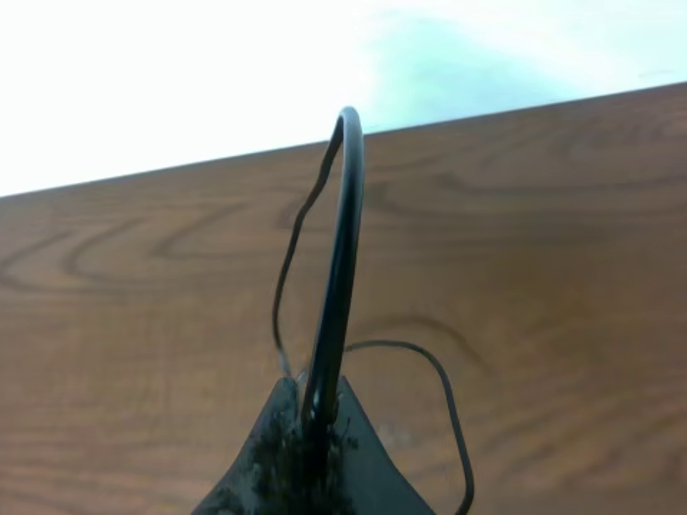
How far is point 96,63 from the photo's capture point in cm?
38.4

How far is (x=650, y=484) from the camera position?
35.0cm

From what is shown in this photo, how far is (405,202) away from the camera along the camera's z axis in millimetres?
469

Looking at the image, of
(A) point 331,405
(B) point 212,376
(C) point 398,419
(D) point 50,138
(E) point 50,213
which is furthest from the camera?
(E) point 50,213

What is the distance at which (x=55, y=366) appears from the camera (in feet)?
1.417

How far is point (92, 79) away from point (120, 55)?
42mm

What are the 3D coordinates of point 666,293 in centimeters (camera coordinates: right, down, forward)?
(26.5, 3.0, 40.6)

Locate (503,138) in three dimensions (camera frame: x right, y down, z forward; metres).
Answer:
(0.161, -0.122, 0.489)

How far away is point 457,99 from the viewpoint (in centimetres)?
48.0

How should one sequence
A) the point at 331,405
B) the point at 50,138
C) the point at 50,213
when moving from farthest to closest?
the point at 50,213 > the point at 50,138 > the point at 331,405

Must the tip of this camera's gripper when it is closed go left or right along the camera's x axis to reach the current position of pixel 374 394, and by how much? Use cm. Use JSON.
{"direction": "right", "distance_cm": 3.4}

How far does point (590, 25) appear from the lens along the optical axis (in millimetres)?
420

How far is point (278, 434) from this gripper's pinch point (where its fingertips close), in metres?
0.027

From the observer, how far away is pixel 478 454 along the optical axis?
14.49 inches

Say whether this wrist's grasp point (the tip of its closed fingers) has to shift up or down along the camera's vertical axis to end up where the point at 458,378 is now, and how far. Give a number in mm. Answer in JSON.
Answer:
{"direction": "down", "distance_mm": 65}

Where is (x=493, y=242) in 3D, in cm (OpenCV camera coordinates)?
(13.6, -1.4, 44.1)

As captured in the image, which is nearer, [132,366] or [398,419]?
[398,419]

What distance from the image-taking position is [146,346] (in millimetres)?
431

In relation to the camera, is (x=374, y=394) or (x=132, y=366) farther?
(x=132, y=366)

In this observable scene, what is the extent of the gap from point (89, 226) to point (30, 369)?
0.162 meters

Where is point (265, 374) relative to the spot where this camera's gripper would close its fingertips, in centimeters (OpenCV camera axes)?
(-6.1, 7.0, 31.5)

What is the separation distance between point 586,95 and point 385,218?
24.5 cm

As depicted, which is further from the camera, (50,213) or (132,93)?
(50,213)

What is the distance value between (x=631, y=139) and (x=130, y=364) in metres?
0.529

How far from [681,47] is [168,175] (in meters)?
0.527

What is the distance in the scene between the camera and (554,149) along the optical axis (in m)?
0.477

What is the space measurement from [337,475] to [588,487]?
36.9 cm
